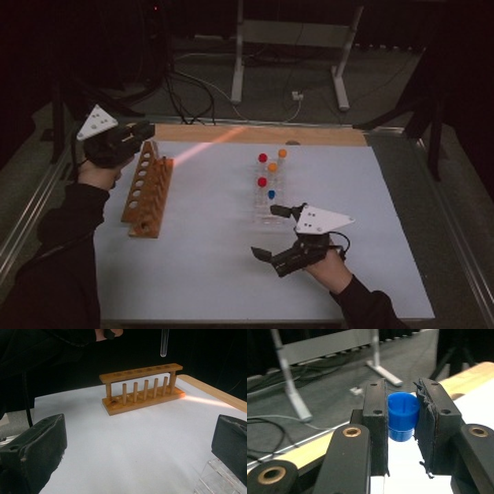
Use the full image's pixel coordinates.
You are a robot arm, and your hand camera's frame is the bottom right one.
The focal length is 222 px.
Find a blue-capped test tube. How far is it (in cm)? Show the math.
Pixel: (402, 416)
Edges: (403, 392), (403, 441)
Span in pixels = 441 − 392 = 49 px
True span ≈ 2.2 cm
Distance from the camera = focal length × true span / span in pixels = 222 × 2.2 / 49 = 10.0 cm
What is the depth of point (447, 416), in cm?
7.2
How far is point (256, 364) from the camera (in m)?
1.910
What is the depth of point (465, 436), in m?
0.066
